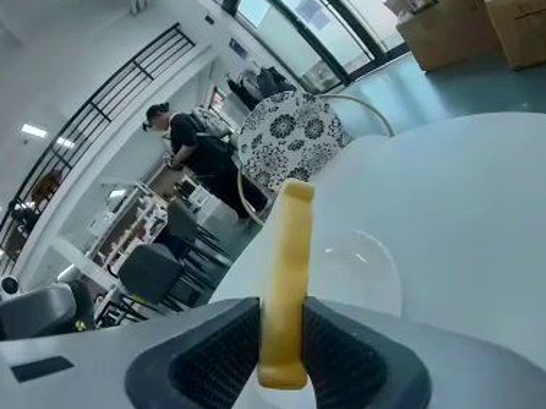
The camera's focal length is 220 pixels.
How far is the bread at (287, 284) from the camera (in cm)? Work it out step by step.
Physical size ≈ 2.0 cm
Edge pixels: (269, 284), (308, 285)
Size in the image = sqrt((308 - 269)^2 + (285 - 284)^2) = 39 px
Distance = focal length * physical size / size in the image = 220 * 2.0 / 39 = 11.3 cm
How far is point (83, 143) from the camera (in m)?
3.467
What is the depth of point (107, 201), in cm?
484.6
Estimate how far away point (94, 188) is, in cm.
377.0
